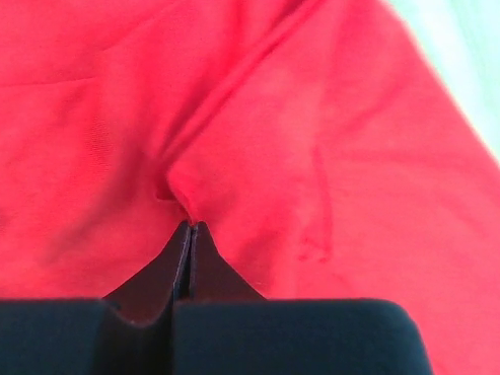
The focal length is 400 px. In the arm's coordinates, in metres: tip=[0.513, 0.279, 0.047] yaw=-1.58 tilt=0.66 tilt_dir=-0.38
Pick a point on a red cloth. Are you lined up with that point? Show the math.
Red cloth: pixel (91, 89)
Spot straight below the gripper: (184, 217)
Offset right in the picture ≈ -0.032 m
Offset up in the picture ≈ 0.052 m
Picture right, in the arm's axes = (cos(yaw), sin(yaw)) = (cos(-1.58), sin(-1.58)) = (-0.009, -1.000)
Picture up, in the arm's axes = (-sin(yaw), cos(yaw)) = (1.000, -0.009)
Move = offset right · picture right + offset up · picture up = -0.032 · (-0.009, -1.000) + 0.052 · (1.000, -0.009) = (0.052, 0.032) m
Target = tip + move = (0.513, 0.279) + (0.052, 0.032) = (0.565, 0.311) m
Distance to move = √(0.052² + 0.032²) = 0.061 m
Lined up (within 0.02 m)? 0.061 ≥ 0.02, so no
